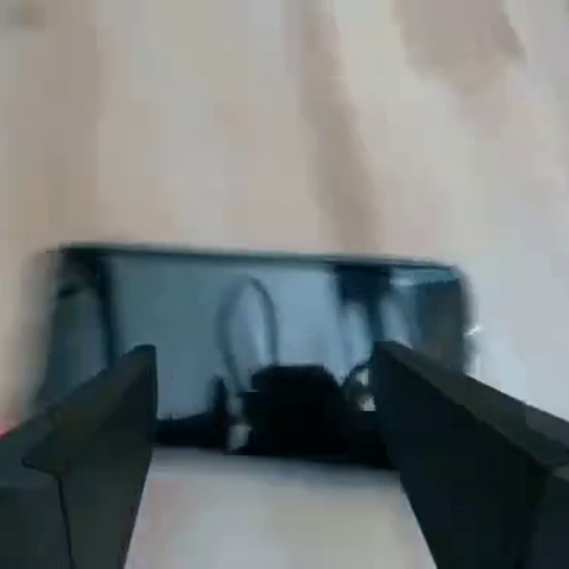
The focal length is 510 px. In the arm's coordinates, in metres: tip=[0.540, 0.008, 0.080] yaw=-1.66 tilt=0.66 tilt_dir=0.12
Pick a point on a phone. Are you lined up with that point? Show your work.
Phone: pixel (255, 356)
Where the gripper would land if lowered vertically: (285, 395)
Offset right in the image ≈ -0.010 m
Offset up in the image ≈ 0.014 m
Image right, in the arm's axes = (cos(yaw), sin(yaw)) = (cos(-1.66), sin(-1.66)) = (-0.089, -0.996)
Image up, in the arm's axes = (-sin(yaw), cos(yaw)) = (0.996, -0.089)
Move = offset right * image right + offset up * image up = -0.010 * (-0.089, -0.996) + 0.014 * (0.996, -0.089) = (0.015, 0.009) m
Target = tip + move = (0.540, 0.008) + (0.015, 0.009) = (0.555, 0.017) m
Length of the move = sqrt(0.015^2 + 0.009^2) = 0.017 m
Lined up (within 0.02 m)? 0.017 < 0.02, so yes
